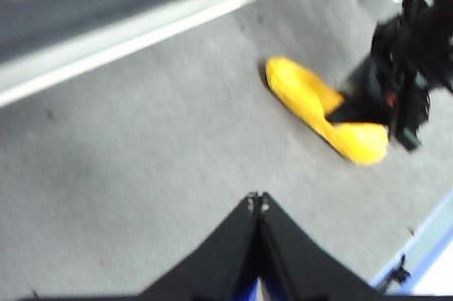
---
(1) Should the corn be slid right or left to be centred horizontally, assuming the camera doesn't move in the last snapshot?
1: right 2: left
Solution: 2: left
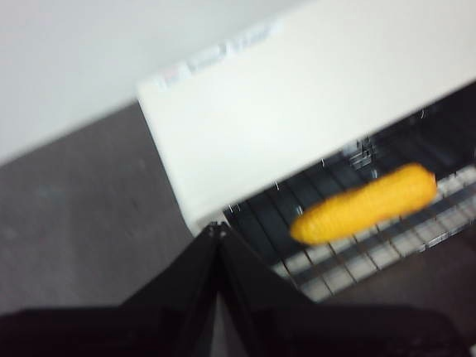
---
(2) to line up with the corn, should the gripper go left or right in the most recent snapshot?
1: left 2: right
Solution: 2: right
